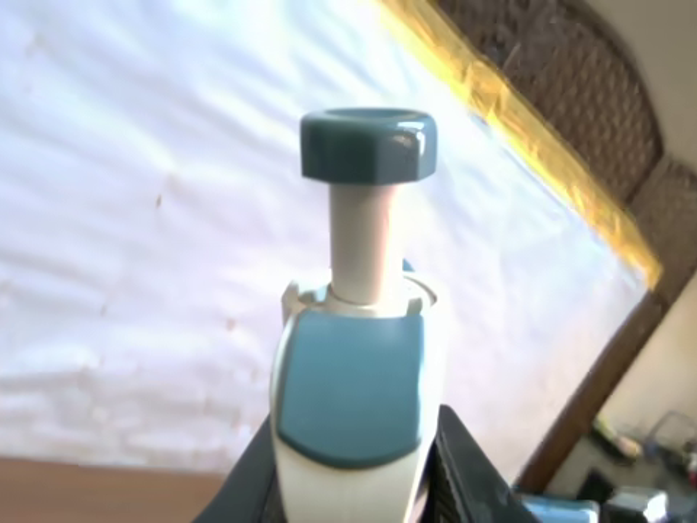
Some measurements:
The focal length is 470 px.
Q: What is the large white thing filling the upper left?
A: It is a wrinkled white cloth.
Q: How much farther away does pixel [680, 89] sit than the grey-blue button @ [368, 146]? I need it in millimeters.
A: around 820 mm
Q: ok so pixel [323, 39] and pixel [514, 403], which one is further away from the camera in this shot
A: pixel [514, 403]
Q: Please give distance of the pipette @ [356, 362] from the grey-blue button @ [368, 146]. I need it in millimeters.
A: around 31 mm
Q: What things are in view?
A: White and teal plunger device, white cloth with gold trim, brown padded panel, black gripper fingers
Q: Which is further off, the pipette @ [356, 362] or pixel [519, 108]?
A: pixel [519, 108]
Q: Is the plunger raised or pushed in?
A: Raised
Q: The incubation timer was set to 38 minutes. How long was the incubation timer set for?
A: 38 minutes
